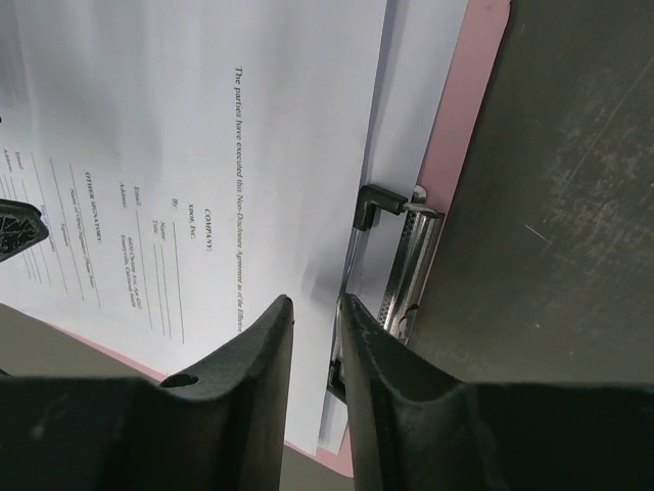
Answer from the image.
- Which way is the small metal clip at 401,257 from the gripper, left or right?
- right
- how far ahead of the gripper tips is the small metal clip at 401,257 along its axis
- 0.9 cm
